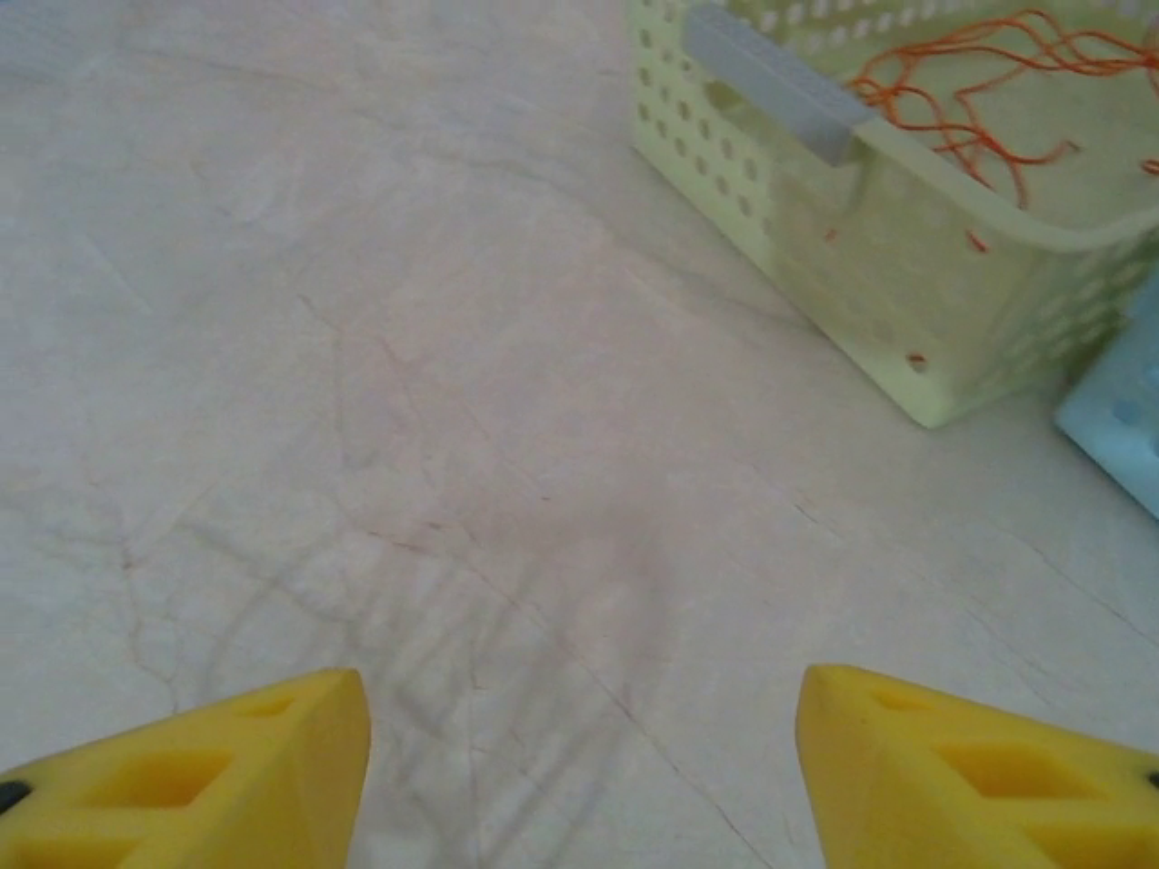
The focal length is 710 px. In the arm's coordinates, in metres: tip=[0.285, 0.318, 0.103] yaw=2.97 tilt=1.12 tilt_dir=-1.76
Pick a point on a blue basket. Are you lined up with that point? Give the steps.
Blue basket: pixel (1109, 415)
Where the gripper would land, going straight down: (570, 828)
Offset right in the image ≈ 0.157 m
Offset up in the image ≈ 0.101 m
Image right, in the arm's axes = (cos(yaw), sin(yaw)) = (cos(2.97), sin(2.97)) = (-0.985, 0.171)
Image up, in the arm's axes = (-sin(yaw), cos(yaw)) = (-0.171, -0.985)
Move = offset right × image right + offset up × image up = 0.157 × (-0.985, 0.171) + 0.101 × (-0.171, -0.985) = (-0.172, -0.073) m
Target = tip + move = (0.285, 0.318) + (-0.172, -0.073) = (0.113, 0.245) m
Length of the move = √((-0.172)² + (-0.073)²) = 0.187 m
Lined up (within 0.02 m)? 0.187 ≥ 0.02, so no
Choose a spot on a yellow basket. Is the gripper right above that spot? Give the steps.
Yellow basket: pixel (960, 294)
Where the gripper would land, going straight down: (570, 828)
Offset right in the image ≈ 0.104 m
Offset up in the image ≈ 0.116 m
Image right, in the arm's axes = (cos(yaw), sin(yaw)) = (cos(2.97), sin(2.97)) = (-0.985, 0.171)
Image up, in the arm's axes = (-sin(yaw), cos(yaw)) = (-0.171, -0.985)
Move = offset right × image right + offset up × image up = 0.104 × (-0.985, 0.171) + 0.116 × (-0.171, -0.985) = (-0.122, -0.096) m
Target = tip + move = (0.285, 0.318) + (-0.122, -0.096) = (0.163, 0.222) m
Length of the move = √((-0.122)² + (-0.096)²) = 0.155 m
Lined up (within 0.02 m)? 0.155 ≥ 0.02, so no
